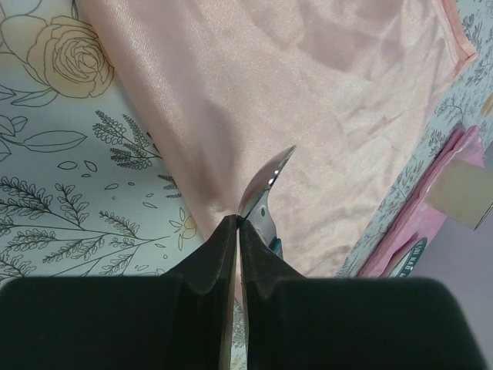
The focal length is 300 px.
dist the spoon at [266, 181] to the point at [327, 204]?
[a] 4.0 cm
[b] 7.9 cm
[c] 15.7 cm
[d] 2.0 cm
c
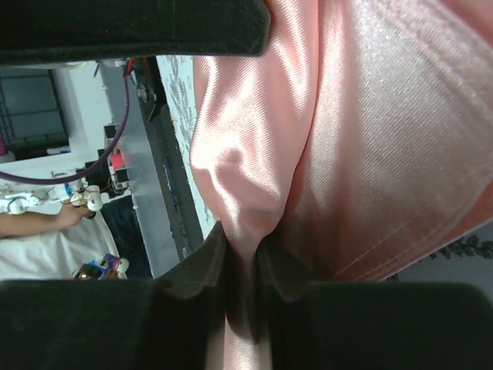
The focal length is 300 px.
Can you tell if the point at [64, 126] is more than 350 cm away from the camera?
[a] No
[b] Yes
a
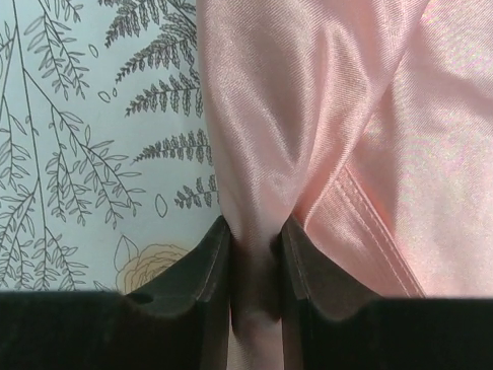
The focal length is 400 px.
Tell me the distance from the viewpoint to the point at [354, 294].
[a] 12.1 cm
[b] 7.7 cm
b
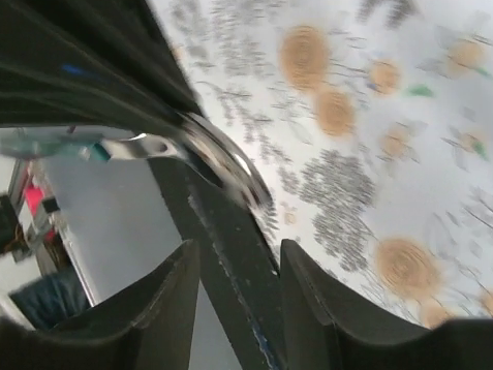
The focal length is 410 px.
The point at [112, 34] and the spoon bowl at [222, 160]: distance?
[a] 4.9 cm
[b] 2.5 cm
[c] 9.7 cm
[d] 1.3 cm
a
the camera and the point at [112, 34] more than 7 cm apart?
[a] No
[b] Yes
b
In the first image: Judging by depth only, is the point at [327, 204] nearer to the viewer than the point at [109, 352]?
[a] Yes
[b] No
b
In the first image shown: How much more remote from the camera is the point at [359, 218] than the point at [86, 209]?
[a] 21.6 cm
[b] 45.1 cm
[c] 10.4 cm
a
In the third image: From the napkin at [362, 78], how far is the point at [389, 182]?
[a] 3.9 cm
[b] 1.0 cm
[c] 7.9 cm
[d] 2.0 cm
a
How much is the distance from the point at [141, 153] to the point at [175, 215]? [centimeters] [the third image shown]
2.7 cm.
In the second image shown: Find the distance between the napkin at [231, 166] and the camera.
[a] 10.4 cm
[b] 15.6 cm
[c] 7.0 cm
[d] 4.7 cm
a
